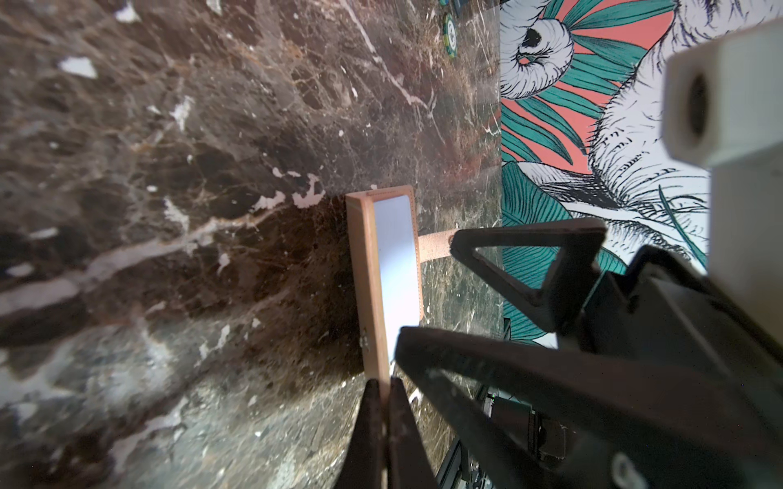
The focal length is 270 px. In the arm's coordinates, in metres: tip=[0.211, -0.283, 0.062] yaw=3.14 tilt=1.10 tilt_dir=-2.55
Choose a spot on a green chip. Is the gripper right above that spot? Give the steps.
Green chip: pixel (450, 29)
Where the gripper would land: (381, 394)
Error right in the image ~ 0.204 m
Error up in the image ~ 0.276 m
Image right, in the arm's axes = (cos(yaw), sin(yaw)) = (cos(3.14), sin(3.14)) = (-1.000, 0.002)
Image up, in the arm's axes = (-sin(yaw), cos(yaw)) = (-0.002, -1.000)
Move = error right * image right + error up * image up = 0.204 * (-1.000, 0.002) + 0.276 * (-0.002, -1.000) = (-0.205, -0.276) m
New position = tip + move = (0.211, -0.283) + (-0.205, -0.276) = (0.006, -0.559) m
Distance to move = sqrt((-0.205)**2 + (-0.276)**2) = 0.344 m
Lined up (within 0.02 m)? 0.344 >= 0.02, so no
